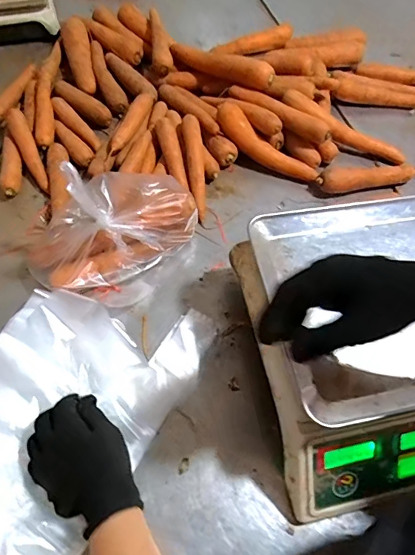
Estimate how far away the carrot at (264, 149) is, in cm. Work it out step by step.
Edge pixels: (222, 102), (319, 182)
True span ≈ 21.1 cm
Span in pixels = √((319 − 222)² + (182 − 102)²) = 126 px
Focal length ≈ 430 px
Distance from the camera = focal length × true span ÷ span in pixels = 430 × 21.1 ÷ 126 = 72.0 cm
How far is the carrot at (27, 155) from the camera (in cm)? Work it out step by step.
Edge pixels: (11, 108), (45, 193)
True span ≈ 14.7 cm
Span in pixels = √((45 − 11)² + (193 − 108)²) = 92 px
Distance from the camera = focal length × true span ÷ span in pixels = 430 × 14.7 ÷ 92 = 68.7 cm
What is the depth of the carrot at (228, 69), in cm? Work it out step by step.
Edge pixels: (170, 49), (273, 79)
True span ≈ 19.7 cm
Span in pixels = √((273 − 170)² + (79 − 49)²) = 107 px
Distance from the camera = focal length × true span ÷ span in pixels = 430 × 19.7 ÷ 107 = 79.2 cm
